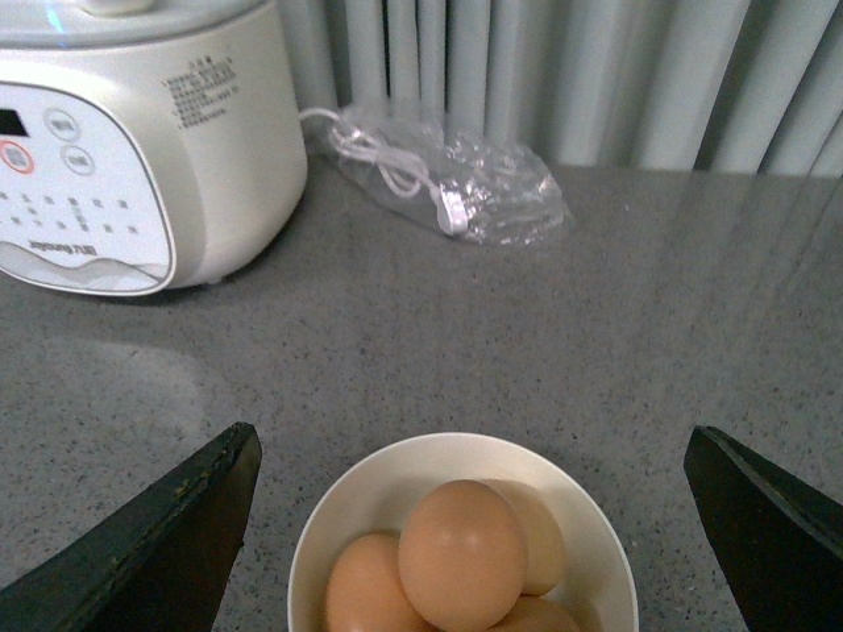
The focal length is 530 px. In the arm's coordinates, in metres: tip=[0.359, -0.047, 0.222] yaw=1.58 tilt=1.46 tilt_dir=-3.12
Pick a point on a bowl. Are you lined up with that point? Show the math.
Bowl: at (376, 494)
Going straight down, the gripper lands: below the picture
Error right in the picture ~ -0.030 m
Error up in the picture ~ 0.064 m
Picture right, in the arm's axes = (cos(yaw), sin(yaw)) = (cos(1.58), sin(1.58)) = (-0.009, 1.000)
Picture up, in the arm's axes = (-sin(yaw), cos(yaw)) = (-1.000, -0.009)
Move = error right * picture right + error up * picture up = -0.030 * (-0.009, 1.000) + 0.064 * (-1.000, -0.009) = (-0.064, -0.031) m
Target = tip + move = (0.359, -0.047) + (-0.064, -0.031) = (0.295, -0.078) m
Distance to move = sqrt((-0.064)**2 + (-0.031)**2) = 0.071 m
Lined up (within 0.02 m)? 0.071 >= 0.02, so no
